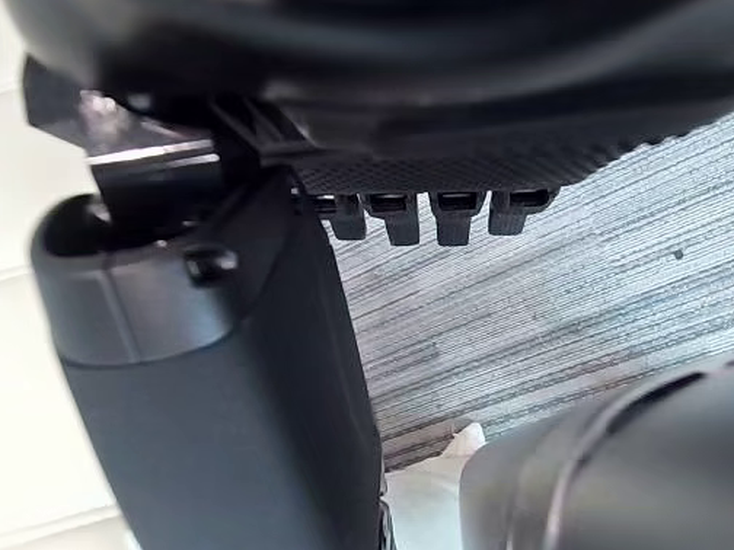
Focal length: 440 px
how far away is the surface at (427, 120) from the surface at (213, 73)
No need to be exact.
I get 24 millimetres.
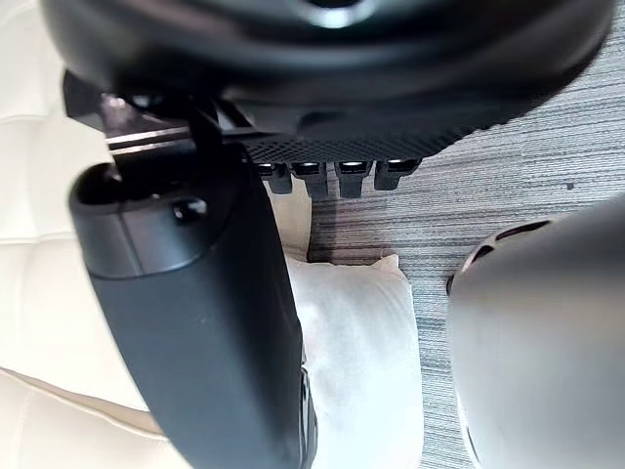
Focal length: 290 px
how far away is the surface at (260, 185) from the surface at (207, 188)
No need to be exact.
I get 17 millimetres.
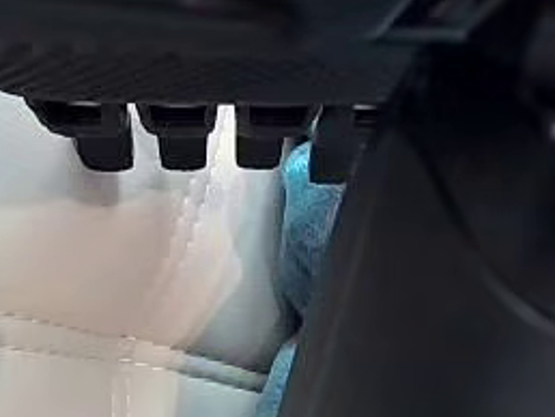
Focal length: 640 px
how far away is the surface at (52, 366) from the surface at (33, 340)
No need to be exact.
I get 9 millimetres.
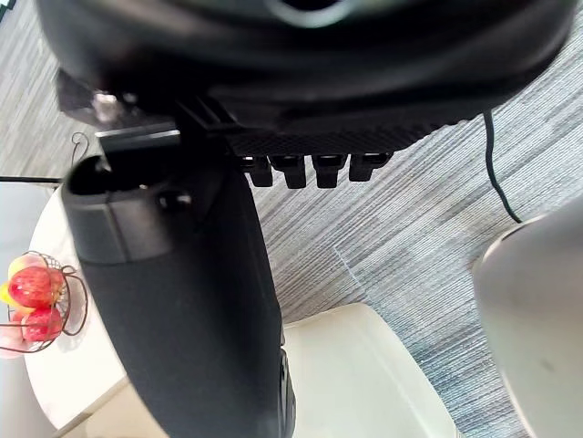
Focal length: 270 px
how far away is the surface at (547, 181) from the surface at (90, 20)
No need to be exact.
I get 611 millimetres.
